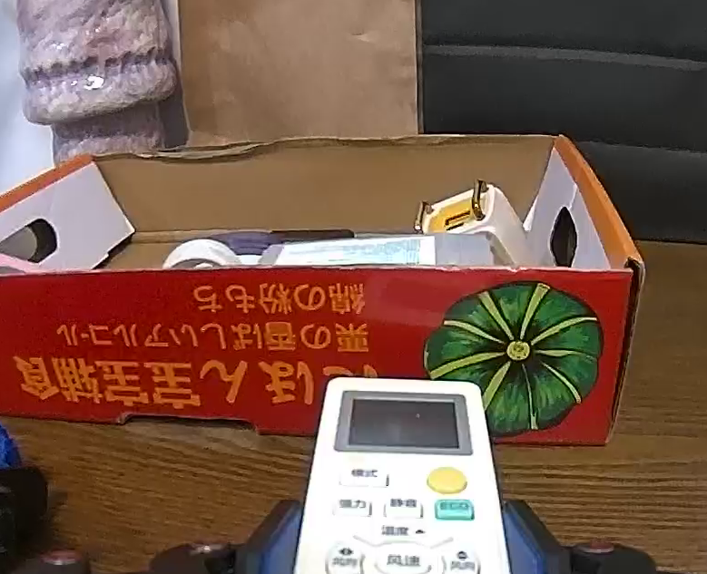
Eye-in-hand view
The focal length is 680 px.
Prompt: The spot at pixel (221, 26) from the spot at pixel (443, 149), distance? Use centimeters. Format: JSON
Response: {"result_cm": 22}

Prompt: The spot at pixel (134, 390) or the spot at pixel (59, 159): which one is nearer the camera? Format: JSON
Response: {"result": "spot at pixel (134, 390)"}

Prompt: How far does the camera sit from the spot at pixel (637, 39)? Use centimeters. Format: JSON
Response: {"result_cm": 38}

Prompt: What's the camera depth reading for the spot at pixel (144, 430)? Use centimeters. Format: JSON
Response: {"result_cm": 26}

Prompt: Identify whichever of the spot at pixel (443, 149) and the spot at pixel (221, 26) lies farther from the camera. Format: JSON
Response: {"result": "spot at pixel (221, 26)"}

